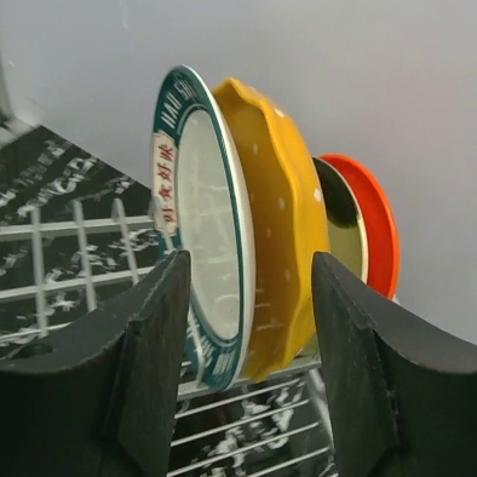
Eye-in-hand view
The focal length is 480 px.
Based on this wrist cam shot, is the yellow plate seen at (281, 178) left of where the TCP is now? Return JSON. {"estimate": false}
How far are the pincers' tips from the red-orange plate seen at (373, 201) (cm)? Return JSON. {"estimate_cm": 18.9}
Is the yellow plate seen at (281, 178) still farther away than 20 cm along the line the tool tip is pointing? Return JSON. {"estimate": false}
